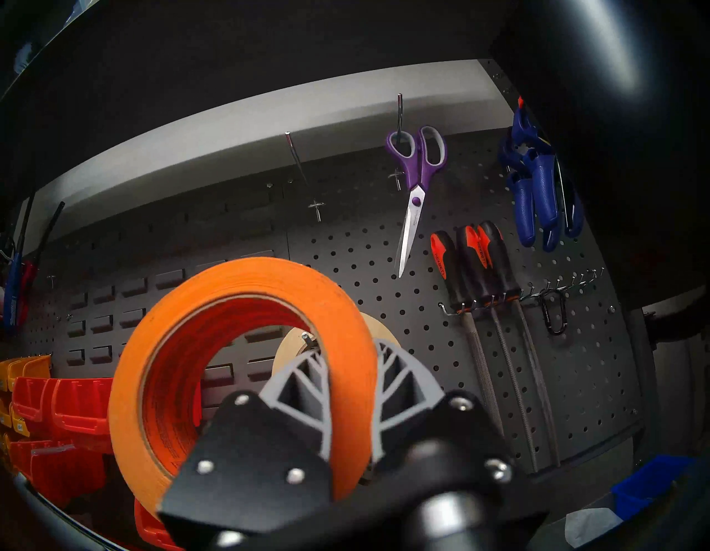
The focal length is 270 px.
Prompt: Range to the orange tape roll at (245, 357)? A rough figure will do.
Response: 35 centimetres

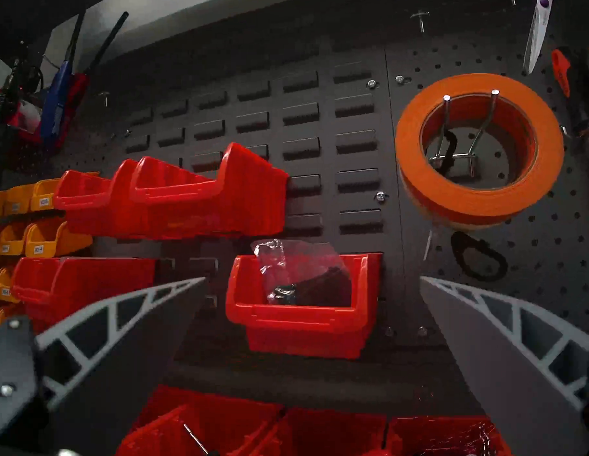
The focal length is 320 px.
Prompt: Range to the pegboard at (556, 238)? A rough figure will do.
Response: 29 centimetres

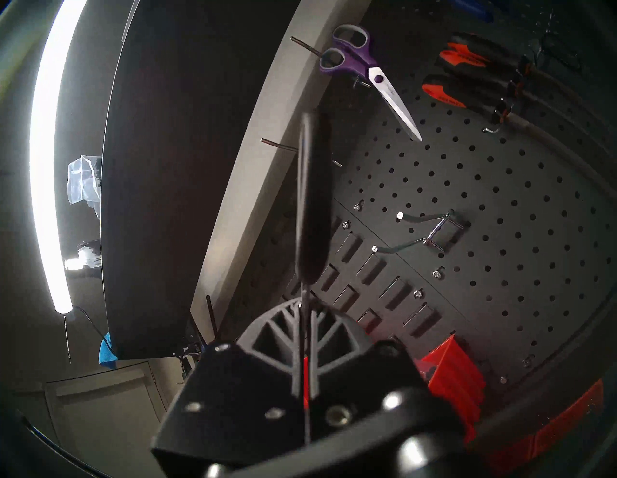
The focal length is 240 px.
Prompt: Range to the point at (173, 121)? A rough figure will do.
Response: 44 centimetres

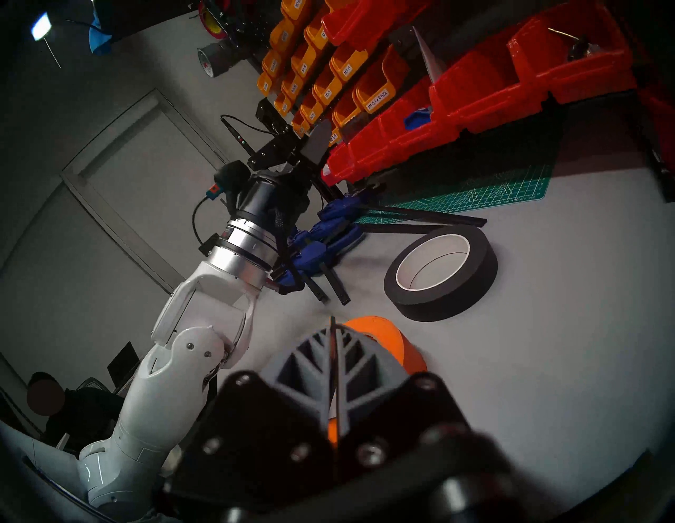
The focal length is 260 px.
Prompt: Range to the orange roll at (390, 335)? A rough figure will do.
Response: 19 centimetres

